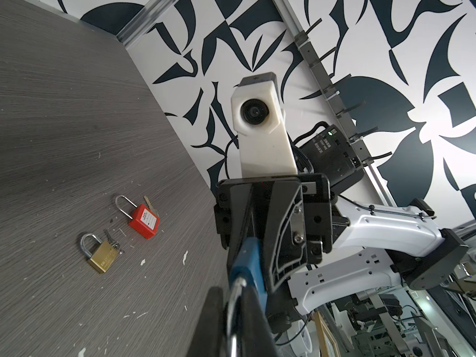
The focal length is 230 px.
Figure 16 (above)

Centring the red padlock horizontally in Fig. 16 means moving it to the right.
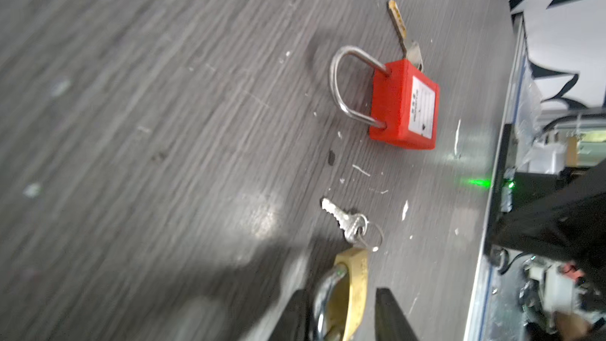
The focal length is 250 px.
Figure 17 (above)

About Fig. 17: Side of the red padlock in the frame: right.
